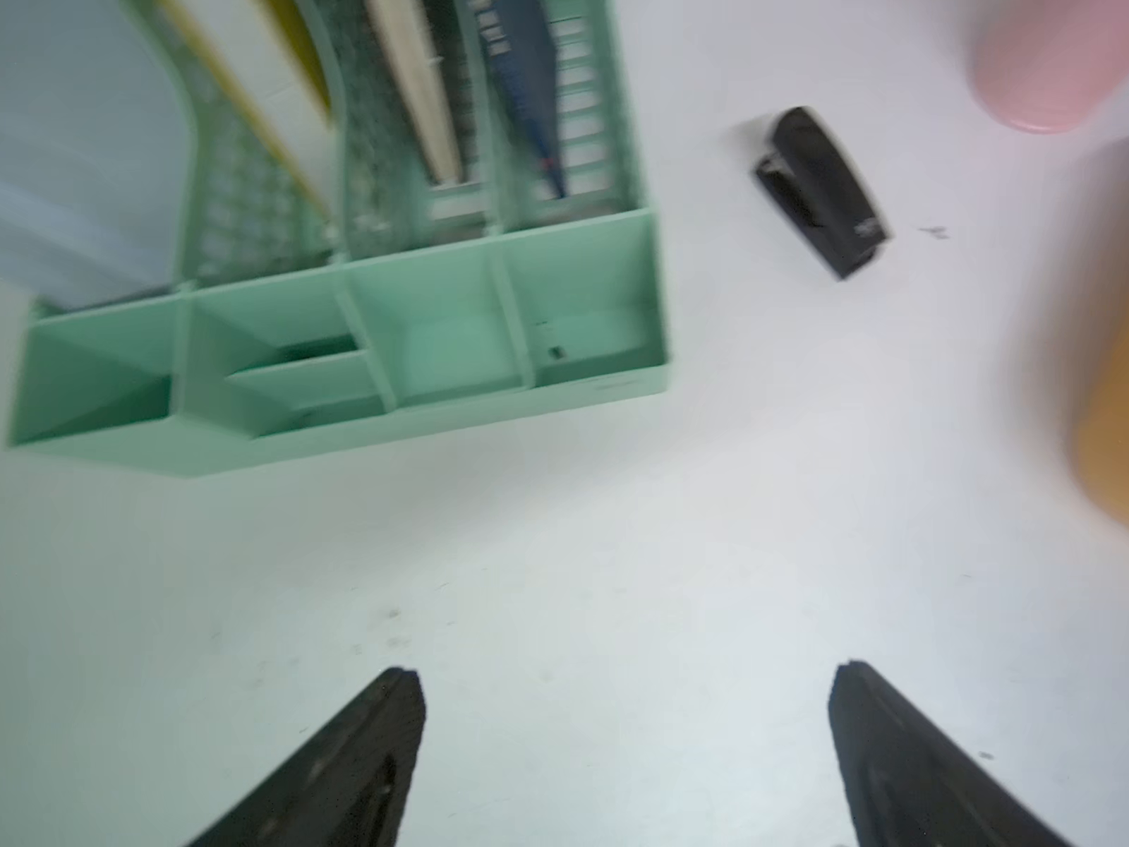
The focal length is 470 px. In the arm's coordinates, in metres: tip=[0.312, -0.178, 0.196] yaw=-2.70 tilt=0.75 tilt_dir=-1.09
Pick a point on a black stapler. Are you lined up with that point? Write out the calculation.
Black stapler: at (809, 181)
Where the gripper would land if lowered vertically: (647, 607)
Error right in the picture ≈ 0.105 m
Error up in the picture ≈ 0.239 m
Picture right, in the arm's axes = (cos(yaw), sin(yaw)) = (cos(-2.70), sin(-2.70)) = (-0.904, -0.427)
Picture up, in the arm's axes = (-sin(yaw), cos(yaw)) = (0.427, -0.904)
Move = error right * picture right + error up * picture up = 0.105 * (-0.904, -0.427) + 0.239 * (0.427, -0.904) = (0.007, -0.261) m
Goal = tip + move = (0.312, -0.178) + (0.007, -0.261) = (0.319, -0.439) m
Distance to move = sqrt(0.007^2 + (-0.261)^2) = 0.261 m
Lined up (within 0.02 m)? 0.261 >= 0.02, so no
